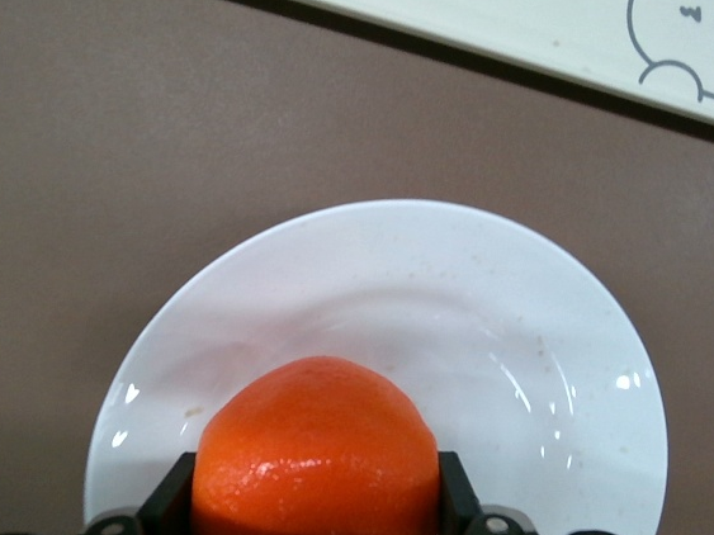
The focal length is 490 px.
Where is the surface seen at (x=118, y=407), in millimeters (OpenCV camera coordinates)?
(-83, 49, 168)

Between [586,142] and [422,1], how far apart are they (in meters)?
0.091

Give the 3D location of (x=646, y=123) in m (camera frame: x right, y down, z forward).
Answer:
(0.126, -0.063, 0.217)

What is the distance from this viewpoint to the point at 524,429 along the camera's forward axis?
0.208 meters

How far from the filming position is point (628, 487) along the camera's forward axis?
199mm

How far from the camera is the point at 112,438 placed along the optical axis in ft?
0.555

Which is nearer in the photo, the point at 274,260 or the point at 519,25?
the point at 274,260

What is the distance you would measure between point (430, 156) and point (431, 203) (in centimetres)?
4.5

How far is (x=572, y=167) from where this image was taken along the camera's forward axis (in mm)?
215

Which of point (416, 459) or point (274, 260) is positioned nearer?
point (416, 459)

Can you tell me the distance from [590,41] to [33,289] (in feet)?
0.809

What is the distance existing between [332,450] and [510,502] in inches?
5.10

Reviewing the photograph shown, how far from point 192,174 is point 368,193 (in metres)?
0.071

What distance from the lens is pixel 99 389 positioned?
197 mm

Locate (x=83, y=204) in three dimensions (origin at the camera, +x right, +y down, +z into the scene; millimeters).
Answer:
(-106, -24, 189)

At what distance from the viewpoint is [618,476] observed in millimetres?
199

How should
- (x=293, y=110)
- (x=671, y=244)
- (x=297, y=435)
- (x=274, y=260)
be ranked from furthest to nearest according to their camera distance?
(x=671, y=244)
(x=293, y=110)
(x=274, y=260)
(x=297, y=435)

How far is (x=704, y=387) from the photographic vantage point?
0.766 ft

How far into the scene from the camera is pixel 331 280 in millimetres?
186

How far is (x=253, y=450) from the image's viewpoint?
0.414 ft

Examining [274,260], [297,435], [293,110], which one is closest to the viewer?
[297,435]

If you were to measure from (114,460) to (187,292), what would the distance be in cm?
6.8
